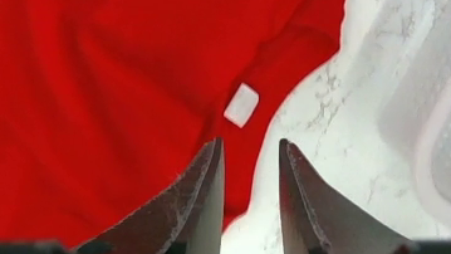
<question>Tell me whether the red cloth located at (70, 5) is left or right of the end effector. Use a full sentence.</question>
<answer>Measured against the claw, the red cloth located at (70, 5) lies left.</answer>
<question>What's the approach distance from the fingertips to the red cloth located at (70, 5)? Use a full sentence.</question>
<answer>Along where the gripper points, the separation between its tips and the red cloth located at (70, 5) is 6 inches.</answer>
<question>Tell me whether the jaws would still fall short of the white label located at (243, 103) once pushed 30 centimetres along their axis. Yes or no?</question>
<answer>No</answer>
